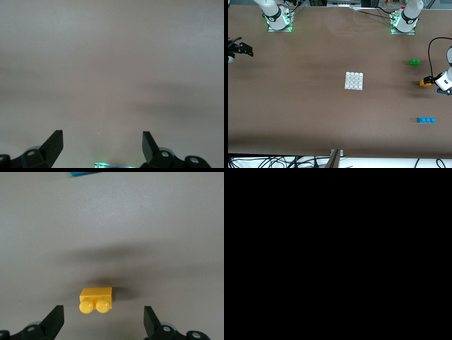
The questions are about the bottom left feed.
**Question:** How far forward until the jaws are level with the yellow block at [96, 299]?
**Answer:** 95 millimeters.

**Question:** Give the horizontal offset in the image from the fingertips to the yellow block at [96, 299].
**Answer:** Left: 22 millimeters.

